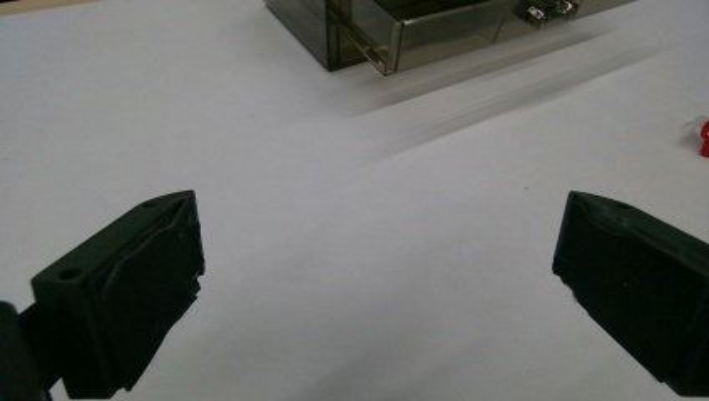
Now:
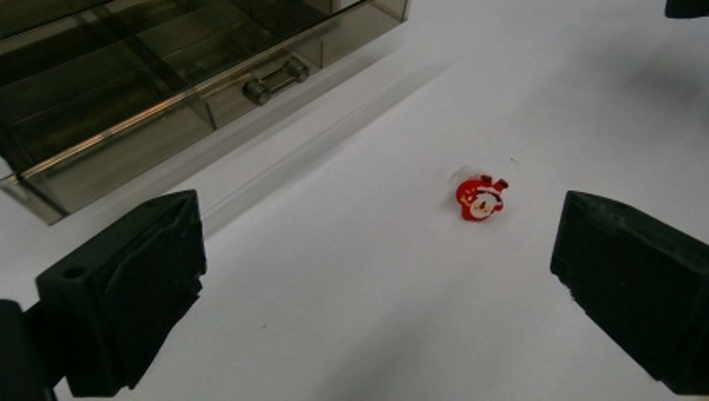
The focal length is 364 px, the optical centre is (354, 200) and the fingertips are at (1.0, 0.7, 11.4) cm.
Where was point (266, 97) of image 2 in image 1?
[544, 23]
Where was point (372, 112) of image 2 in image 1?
[596, 71]
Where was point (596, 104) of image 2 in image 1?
out of view
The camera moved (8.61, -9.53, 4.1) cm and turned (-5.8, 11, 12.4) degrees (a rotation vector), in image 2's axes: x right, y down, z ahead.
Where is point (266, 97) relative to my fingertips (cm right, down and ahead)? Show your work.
Match in image 1: (544, 23)
Lens distortion: small
Corrected for the turn = (544, 23) rotated by (5.8, -11, -12.4) degrees = (427, -40)
Disparity in x = 427 - 266 = 161 px
Pixels from centre = 427 - 354 = 73 px
Depth = (focal length × move right - pixels from centre × move ahead) / disparity = (364 × 8.61 - 73 × 4.1) / 161 = (3134.04 - 299.3) / 161 = 2834.74 / 161 = 17.6 cm
Right of the camera = (x - centre x) × depth / focal length = (266 - 354) × 17.6 / 364 = -4.3 cm
Down from the camera = (y - centre y) × depth / focal length = (97 - 200) × 17.6 / 364 = -5.0 cm
Offset = (right, down, depth) - fingertips = (-4.3, -5.0, 17.6) - (1.0, 0.7, 11.4) = (-5.3, -5.7, 6.2) cm
Between the fingers? no
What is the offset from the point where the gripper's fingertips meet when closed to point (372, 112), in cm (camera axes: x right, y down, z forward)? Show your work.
Match in image 1: (596, 71)
Lens distortion: small
Corrected for the turn = (596, 71) rotated by (5.8, -11, -12.4) degrees = (480, 2)
Disparity in y = 2 - 112 = -110 px
Pixels from centre = 2 - 200 = -198 px
Depth = (focal length × move down - pixels from centre × move ahead) / disparity = (364 × (-9.53) - (-198) × 4.1) / (-110) = (-3468.92 - (-811.8)) / (-110) = -2657.12 / (-110) = 24.2 cm
Right of the camera = (x - centre x) × depth / focal length = (372 - 354) × 24.2 / 364 = 1.2 cm
Down from the camera = (y - centre y) × depth / focal length = (112 - 200) × 24.2 / 364 = -5.9 cm
Offset = (right, down, depth) - fingertips = (1.2, -5.9, 24.2) - (1.0, 0.7, 11.4) = (0.2, -6.6, 12.8) cm
Between the fingers? no
